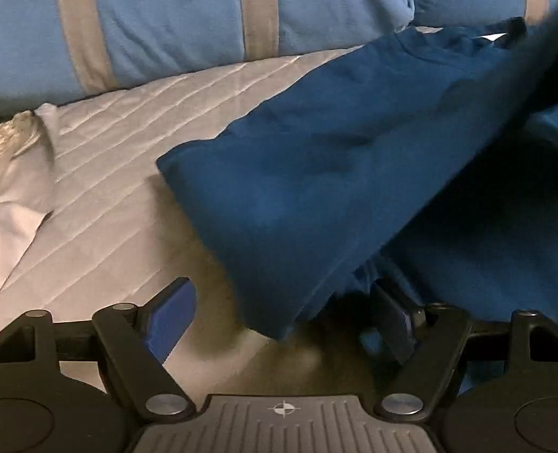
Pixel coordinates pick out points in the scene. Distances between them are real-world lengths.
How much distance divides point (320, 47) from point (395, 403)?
0.421 meters

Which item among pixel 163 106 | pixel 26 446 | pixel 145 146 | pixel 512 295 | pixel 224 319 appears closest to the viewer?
pixel 26 446

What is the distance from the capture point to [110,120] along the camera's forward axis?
1.224 ft

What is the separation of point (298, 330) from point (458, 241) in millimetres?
87

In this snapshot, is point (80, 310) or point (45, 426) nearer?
point (45, 426)

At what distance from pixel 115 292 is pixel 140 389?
0.552 ft

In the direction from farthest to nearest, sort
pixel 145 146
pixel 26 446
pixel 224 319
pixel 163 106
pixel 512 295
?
pixel 163 106, pixel 145 146, pixel 224 319, pixel 512 295, pixel 26 446

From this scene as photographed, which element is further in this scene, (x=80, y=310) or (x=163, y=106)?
(x=163, y=106)

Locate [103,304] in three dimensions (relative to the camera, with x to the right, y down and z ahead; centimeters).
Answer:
(-10.2, 4.7, 21.3)

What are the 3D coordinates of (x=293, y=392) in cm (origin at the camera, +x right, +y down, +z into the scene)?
(0.6, 7.3, 16.2)

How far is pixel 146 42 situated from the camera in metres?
0.368

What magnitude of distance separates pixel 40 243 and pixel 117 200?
6.9cm

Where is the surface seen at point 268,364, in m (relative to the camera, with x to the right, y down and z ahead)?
(-0.005, 0.064, 0.175)

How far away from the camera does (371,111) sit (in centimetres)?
27.8

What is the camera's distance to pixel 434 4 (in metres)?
0.394

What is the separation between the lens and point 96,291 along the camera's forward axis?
22.1 centimetres

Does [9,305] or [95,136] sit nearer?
[9,305]

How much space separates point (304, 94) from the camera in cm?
30.6

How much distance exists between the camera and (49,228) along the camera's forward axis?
266mm

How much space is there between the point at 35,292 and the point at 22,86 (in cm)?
26.5

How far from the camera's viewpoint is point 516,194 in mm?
191

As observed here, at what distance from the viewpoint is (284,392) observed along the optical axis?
0.537 ft

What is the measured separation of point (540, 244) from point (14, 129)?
1.563ft
